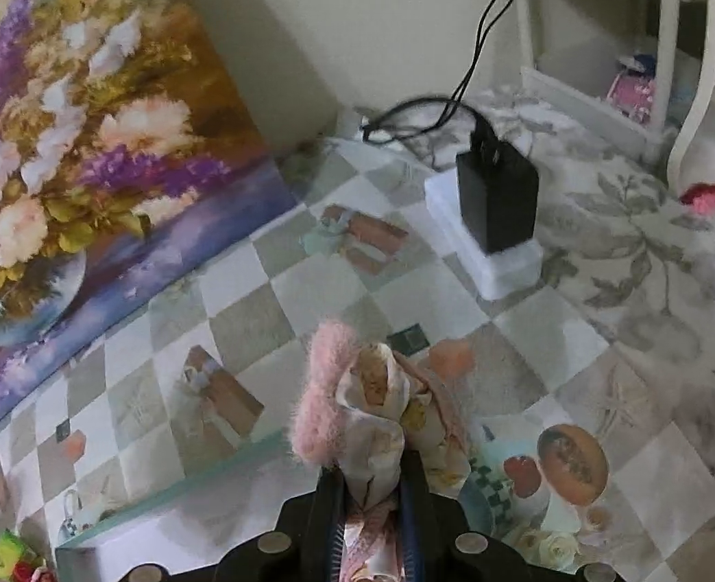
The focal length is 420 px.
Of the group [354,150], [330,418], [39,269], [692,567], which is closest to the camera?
[330,418]

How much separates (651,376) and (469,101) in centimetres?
36.3

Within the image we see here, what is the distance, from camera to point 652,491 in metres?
0.185

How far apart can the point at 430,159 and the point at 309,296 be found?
186 mm

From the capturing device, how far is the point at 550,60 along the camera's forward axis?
0.480 metres

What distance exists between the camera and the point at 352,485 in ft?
0.314

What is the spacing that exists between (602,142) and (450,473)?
15.91 inches

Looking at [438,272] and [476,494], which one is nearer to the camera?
[476,494]

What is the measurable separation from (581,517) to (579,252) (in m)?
0.197

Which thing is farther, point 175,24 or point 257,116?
point 257,116

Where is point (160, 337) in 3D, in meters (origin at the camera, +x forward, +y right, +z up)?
(0.355, -0.181, -0.038)

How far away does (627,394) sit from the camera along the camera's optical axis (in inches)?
8.82

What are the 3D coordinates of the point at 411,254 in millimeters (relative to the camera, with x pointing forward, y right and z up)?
(330, 42, 29)

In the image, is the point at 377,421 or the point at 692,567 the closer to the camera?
the point at 377,421

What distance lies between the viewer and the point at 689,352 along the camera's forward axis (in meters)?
0.226

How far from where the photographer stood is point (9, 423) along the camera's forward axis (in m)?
0.363

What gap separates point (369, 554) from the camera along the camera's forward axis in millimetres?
97

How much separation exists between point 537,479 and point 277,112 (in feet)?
1.420

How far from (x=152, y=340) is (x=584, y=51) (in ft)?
2.225

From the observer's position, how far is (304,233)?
0.378 metres

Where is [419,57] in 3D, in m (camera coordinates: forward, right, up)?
(0.439, 0.070, 0.277)

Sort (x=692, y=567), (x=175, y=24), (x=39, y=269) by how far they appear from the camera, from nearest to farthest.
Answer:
1. (x=692, y=567)
2. (x=175, y=24)
3. (x=39, y=269)

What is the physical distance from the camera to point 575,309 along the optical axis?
27.0 centimetres
